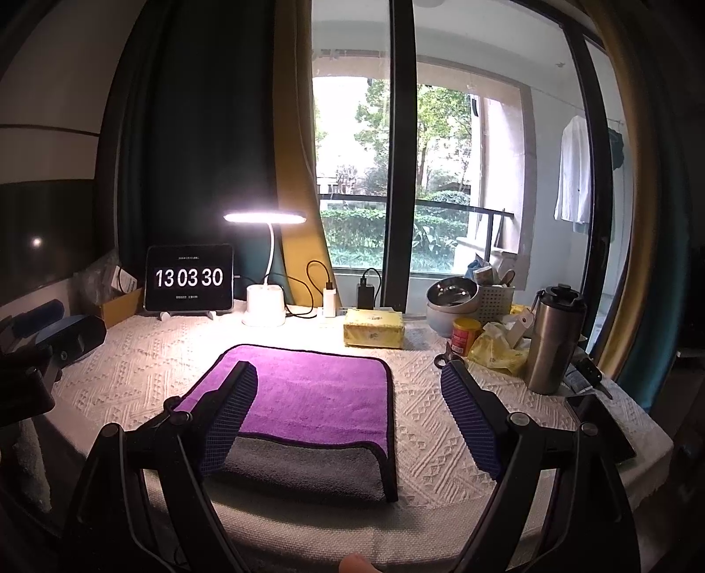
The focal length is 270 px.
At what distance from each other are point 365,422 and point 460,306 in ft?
1.058

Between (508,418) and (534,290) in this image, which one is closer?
(508,418)

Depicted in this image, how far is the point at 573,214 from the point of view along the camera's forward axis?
4.319 ft

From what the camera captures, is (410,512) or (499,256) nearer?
(410,512)

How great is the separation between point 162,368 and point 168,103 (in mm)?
702

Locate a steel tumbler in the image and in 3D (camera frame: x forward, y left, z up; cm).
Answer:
(552,340), at (32.1, -30.8, -7.9)

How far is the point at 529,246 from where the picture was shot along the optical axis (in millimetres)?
2000

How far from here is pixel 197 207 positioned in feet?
2.062

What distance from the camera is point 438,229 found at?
8.200 feet

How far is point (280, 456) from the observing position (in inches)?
9.69

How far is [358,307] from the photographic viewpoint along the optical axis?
0.627m

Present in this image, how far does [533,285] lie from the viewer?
81.85 inches

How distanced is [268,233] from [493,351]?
0.555 metres

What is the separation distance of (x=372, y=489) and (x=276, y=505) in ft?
0.308

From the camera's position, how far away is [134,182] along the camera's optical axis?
0.557 m

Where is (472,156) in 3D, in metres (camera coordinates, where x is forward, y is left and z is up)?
(2.315, -1.250, 1.334)

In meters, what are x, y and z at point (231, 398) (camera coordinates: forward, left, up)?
(0.085, 0.042, -0.039)

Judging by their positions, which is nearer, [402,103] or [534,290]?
[402,103]
